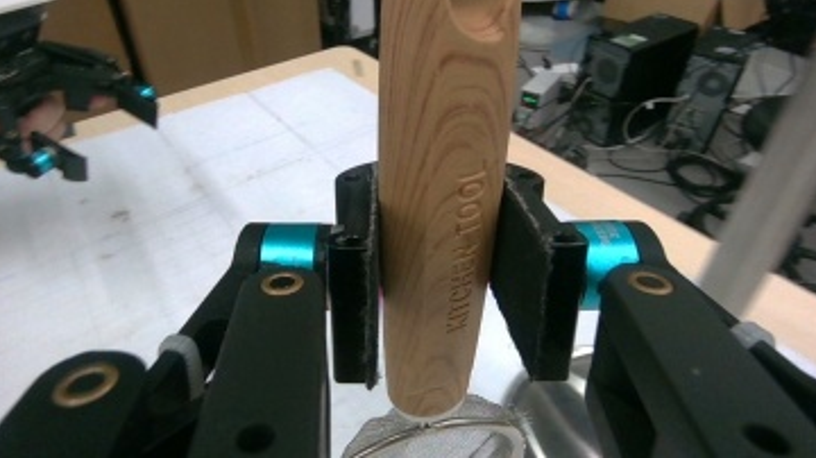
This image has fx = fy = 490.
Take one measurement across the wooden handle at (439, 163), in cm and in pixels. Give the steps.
Real size: about 2.1 cm
Edges: (380, 159), (502, 168)
Size in pixels = sqrt((502 - 380)^2 + (168 - 159)^2) = 122 px
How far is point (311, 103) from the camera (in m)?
0.65
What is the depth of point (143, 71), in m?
1.84
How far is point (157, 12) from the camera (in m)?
1.75
